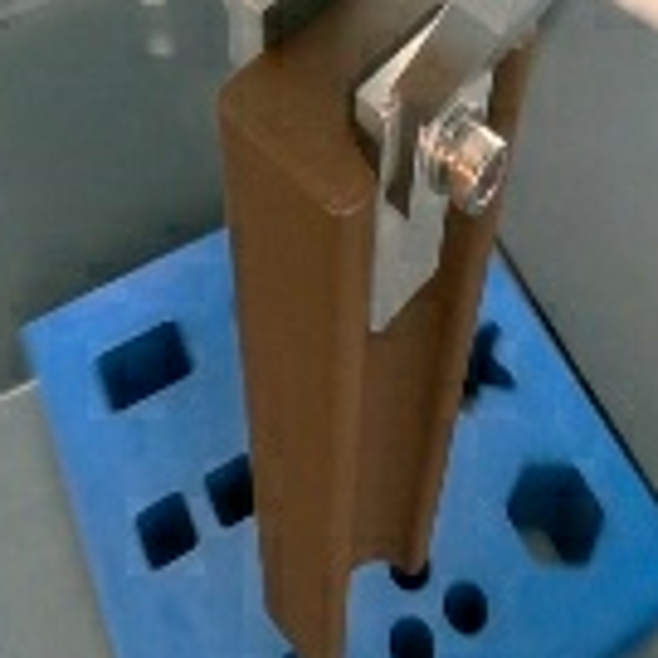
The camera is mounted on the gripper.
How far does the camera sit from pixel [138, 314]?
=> 37.6 centimeters
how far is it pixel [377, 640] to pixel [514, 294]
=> 15.7 centimeters
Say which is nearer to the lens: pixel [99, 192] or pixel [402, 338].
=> pixel [402, 338]
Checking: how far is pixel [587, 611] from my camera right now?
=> 31.2 centimeters
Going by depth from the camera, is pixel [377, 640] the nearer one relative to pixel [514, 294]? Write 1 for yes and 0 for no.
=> 1
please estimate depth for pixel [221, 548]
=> 31.9 centimeters
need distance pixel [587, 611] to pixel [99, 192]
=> 28.0 centimeters
